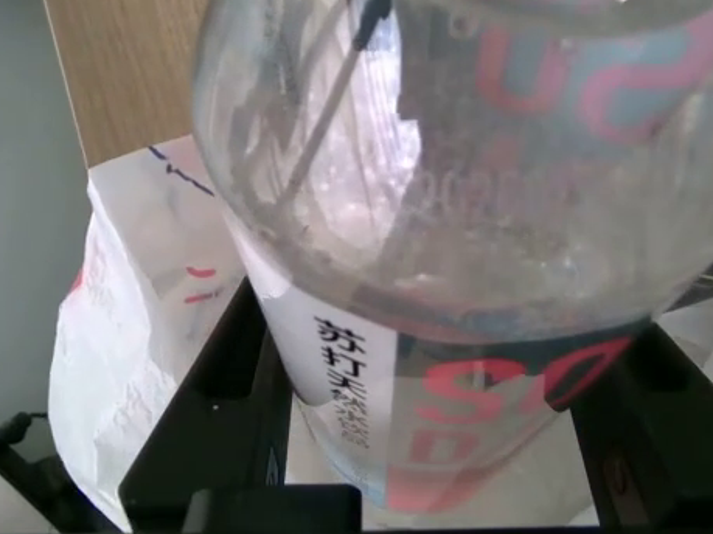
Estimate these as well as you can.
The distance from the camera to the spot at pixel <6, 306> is 0.900 meters.
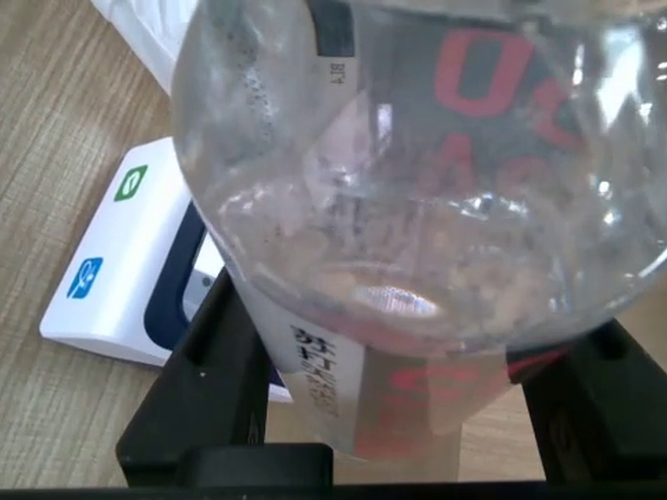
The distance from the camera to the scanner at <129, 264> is 0.173 meters.
